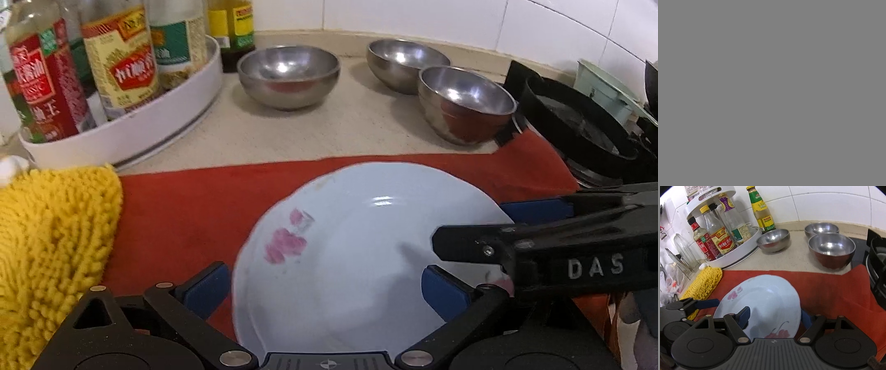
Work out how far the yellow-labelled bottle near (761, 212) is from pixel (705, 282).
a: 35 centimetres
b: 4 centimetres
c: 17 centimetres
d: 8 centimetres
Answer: a
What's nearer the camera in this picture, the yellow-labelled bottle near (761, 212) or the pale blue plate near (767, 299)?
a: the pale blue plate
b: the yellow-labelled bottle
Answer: a
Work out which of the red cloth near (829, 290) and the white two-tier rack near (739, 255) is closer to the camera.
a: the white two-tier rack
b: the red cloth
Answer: b
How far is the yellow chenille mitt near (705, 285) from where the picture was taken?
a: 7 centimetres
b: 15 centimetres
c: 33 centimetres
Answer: c
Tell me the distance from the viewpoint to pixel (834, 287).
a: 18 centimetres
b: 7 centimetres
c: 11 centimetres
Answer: a
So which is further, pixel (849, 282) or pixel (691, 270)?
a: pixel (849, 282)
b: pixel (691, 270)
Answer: b
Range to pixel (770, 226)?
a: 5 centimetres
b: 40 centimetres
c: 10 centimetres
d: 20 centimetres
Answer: b
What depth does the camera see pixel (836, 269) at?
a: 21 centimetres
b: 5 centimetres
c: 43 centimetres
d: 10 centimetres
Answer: a
